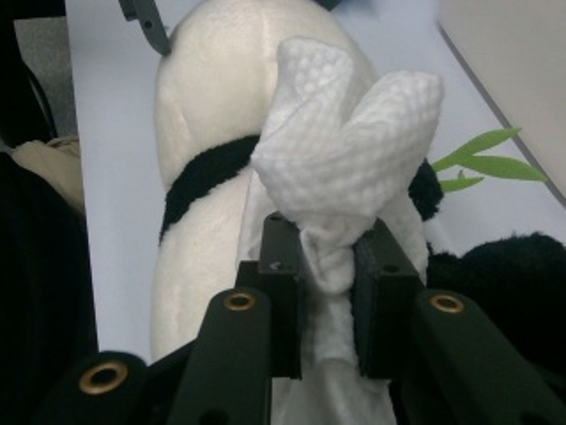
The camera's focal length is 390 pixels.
(1) the depth at the surface at (x=250, y=38)?
Solution: approximately 6.1 inches
(2) distance camera the bunched white wipe at (x=342, y=149)
Solution: approximately 3.3 inches
(3) Report the depth value at the surface at (x=114, y=218).
Solution: approximately 10.6 inches
(4) Measure how far the bunched white wipe at (x=342, y=149) and the surface at (x=430, y=105) are from each other.
Solution: approximately 0.9 inches
(5) Checking: how far is the surface at (x=375, y=193) from my camera right now?
Solution: approximately 3.4 inches
(6) In this picture, how far from the camera is the surface at (x=512, y=172)?
Solution: approximately 10.7 inches
(7) Work out whether the surface at (x=430, y=105) or the surface at (x=441, y=241) is the more distant one.
Solution: the surface at (x=441, y=241)
